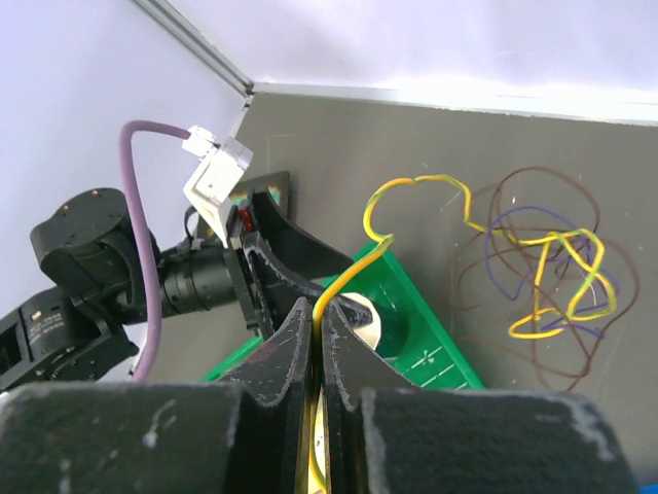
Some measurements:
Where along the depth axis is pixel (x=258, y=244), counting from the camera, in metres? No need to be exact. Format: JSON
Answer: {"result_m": 0.27}
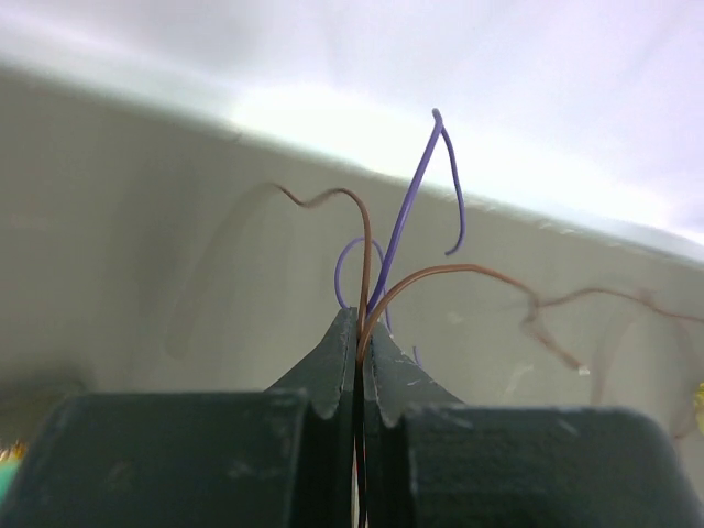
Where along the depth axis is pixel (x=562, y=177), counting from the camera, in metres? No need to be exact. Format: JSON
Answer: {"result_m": 0.37}
